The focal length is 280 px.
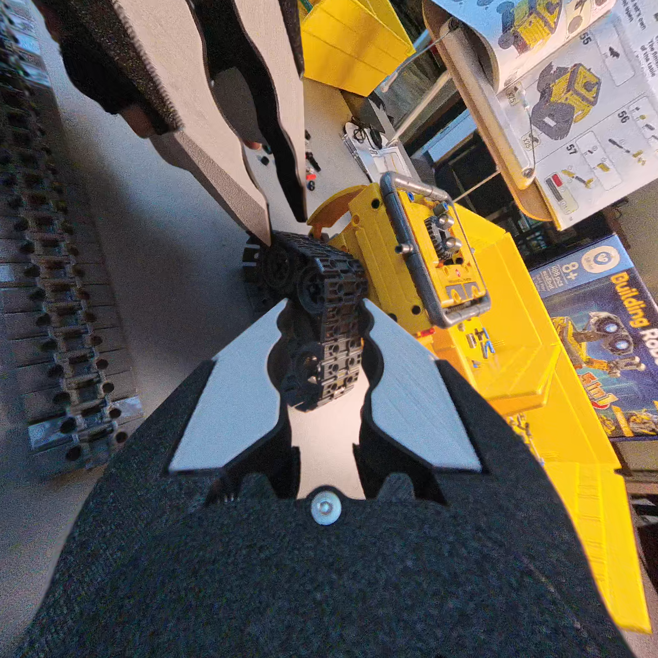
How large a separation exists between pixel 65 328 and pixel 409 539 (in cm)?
16.2

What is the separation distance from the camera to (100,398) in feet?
0.42

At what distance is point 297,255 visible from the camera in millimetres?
160

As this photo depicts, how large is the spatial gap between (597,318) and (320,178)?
0.51 m

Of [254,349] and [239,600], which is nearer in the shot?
[239,600]

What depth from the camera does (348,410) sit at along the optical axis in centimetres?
23.5

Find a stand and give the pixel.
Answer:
[509,137]

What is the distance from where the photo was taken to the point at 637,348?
428 mm

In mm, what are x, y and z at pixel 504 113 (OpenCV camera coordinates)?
(209, -256, 328)

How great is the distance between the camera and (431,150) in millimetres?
3350

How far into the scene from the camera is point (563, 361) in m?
0.47

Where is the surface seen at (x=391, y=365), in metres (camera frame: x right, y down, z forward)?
(0.021, 0.012, 0.091)

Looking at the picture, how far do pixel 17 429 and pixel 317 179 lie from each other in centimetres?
32.4

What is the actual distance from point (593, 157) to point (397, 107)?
154.91 inches

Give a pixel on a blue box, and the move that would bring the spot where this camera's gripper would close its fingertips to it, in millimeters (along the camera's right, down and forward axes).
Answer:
(605,338), offset (455, 30, 302)

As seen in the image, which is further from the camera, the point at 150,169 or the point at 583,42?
the point at 583,42

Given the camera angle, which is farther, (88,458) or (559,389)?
(559,389)

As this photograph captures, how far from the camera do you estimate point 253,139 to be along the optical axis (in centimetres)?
15.6

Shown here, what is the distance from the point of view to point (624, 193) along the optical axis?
324 millimetres
